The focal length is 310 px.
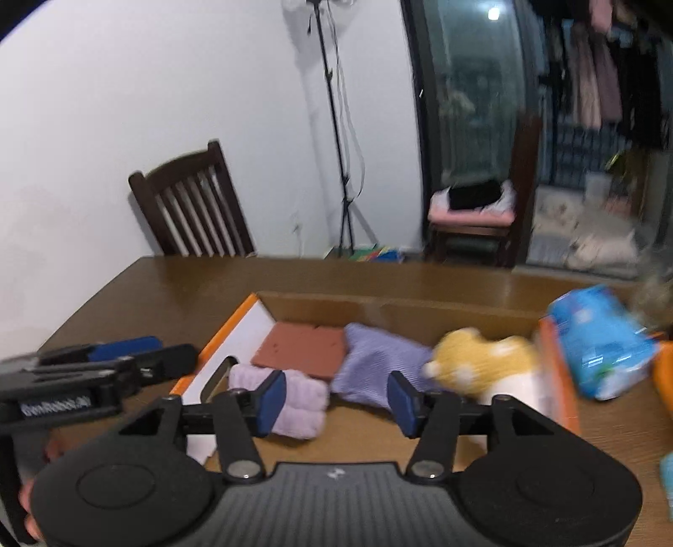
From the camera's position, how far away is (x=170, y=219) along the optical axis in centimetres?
78.0

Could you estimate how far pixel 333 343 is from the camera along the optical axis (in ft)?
1.068

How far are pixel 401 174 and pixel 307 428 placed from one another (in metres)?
1.591

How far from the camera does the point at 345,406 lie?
0.295 m

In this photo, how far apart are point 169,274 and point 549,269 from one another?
76.89 inches

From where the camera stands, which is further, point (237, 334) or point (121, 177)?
point (121, 177)

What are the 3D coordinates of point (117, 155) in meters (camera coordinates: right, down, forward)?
(-0.581, -0.392, 0.606)

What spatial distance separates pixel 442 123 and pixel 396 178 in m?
0.428

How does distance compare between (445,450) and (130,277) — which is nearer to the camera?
(445,450)

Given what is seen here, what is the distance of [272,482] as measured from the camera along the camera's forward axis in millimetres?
52

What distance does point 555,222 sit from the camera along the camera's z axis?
2.016 metres

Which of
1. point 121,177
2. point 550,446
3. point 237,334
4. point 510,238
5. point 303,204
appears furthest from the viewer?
point 303,204

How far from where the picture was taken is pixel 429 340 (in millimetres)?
313

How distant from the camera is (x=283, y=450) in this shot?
0.263 m

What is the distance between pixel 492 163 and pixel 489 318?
5.463 feet

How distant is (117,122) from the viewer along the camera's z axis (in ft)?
1.869

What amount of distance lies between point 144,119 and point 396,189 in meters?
1.316

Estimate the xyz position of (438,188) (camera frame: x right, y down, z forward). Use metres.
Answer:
(0.568, -0.654, 1.617)

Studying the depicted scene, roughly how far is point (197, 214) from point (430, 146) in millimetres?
1255

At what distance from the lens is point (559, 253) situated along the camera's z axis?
170.9 cm

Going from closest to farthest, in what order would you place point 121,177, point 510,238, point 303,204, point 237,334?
point 237,334, point 121,177, point 510,238, point 303,204

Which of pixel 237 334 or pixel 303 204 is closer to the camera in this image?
pixel 237 334

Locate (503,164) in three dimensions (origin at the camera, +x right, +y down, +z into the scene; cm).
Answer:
(95.8, -80.9, 149.5)
